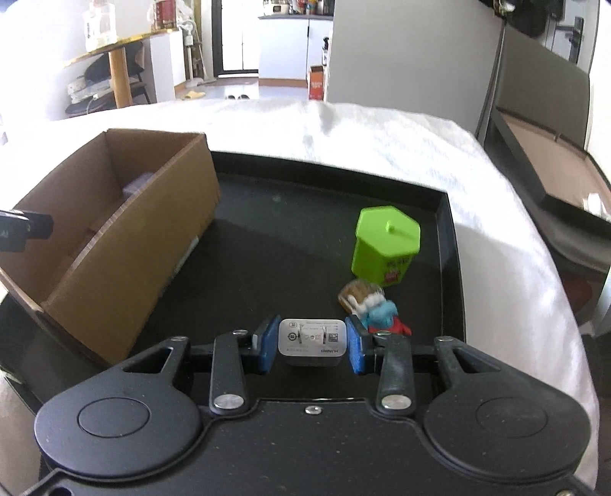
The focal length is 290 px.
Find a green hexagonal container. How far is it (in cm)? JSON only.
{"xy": [387, 247], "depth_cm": 19.8}
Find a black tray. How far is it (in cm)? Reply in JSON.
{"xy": [277, 248], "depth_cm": 25.0}
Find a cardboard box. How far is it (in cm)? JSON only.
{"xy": [94, 281], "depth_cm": 11.9}
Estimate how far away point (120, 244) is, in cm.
13.7
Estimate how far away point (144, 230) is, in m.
0.157
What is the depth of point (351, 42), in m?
1.105
